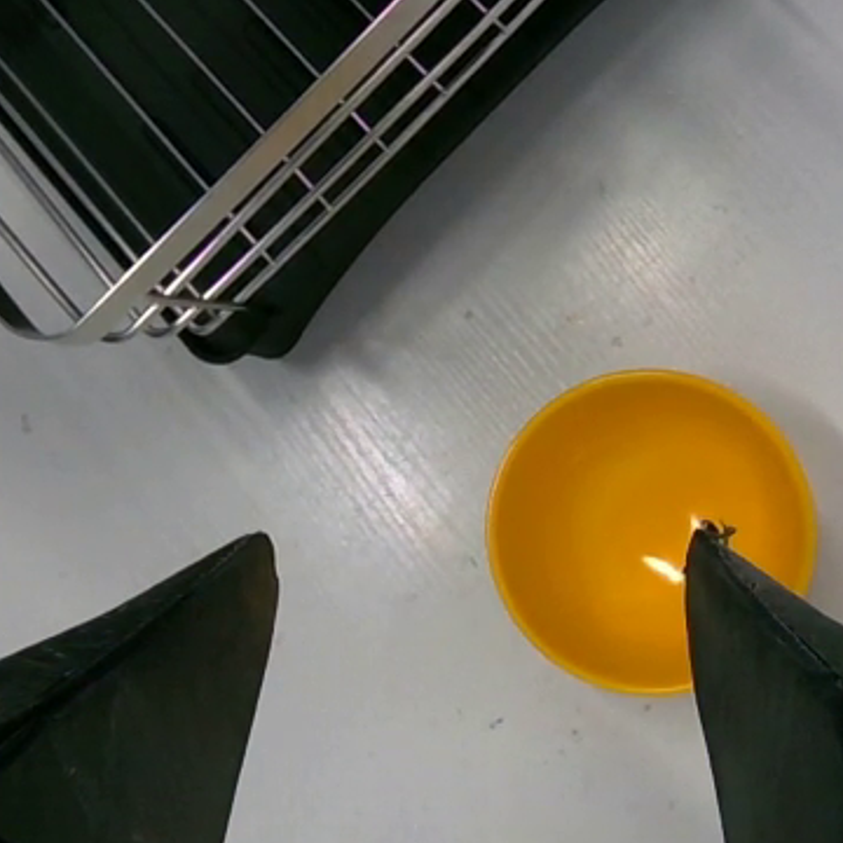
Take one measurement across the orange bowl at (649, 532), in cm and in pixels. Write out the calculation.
Actual size ≈ 11.2 cm
Edge pixels: (521, 631), (768, 419)
Size in the image = √((768 − 521)² + (631 − 419)²) = 326 px
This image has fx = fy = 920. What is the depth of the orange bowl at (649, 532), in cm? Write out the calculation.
Distance from the camera = focal length × actual size / size in the image = 920 × 11.2 / 326 = 31.6 cm
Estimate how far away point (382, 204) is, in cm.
36.6
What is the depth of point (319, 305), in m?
0.393
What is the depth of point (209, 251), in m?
0.293
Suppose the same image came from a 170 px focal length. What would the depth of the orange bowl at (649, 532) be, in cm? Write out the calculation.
Distance from the camera = focal length × actual size / size in the image = 170 × 11.2 / 326 = 5.8 cm
